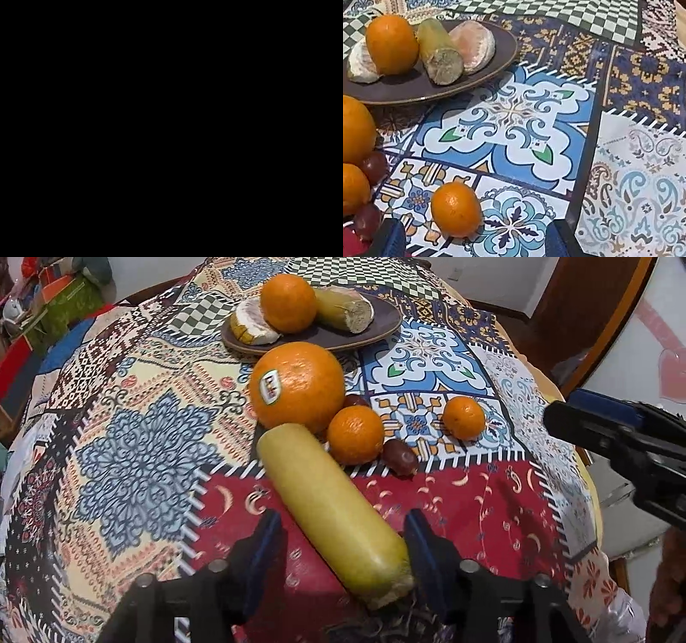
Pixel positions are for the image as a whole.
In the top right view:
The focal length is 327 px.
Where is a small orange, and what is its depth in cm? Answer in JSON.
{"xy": [455, 210], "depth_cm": 18.5}
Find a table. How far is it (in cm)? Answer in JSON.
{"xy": [641, 167], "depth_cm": 22.8}
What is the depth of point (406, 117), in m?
0.28
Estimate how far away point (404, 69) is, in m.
0.31
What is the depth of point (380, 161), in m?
0.24
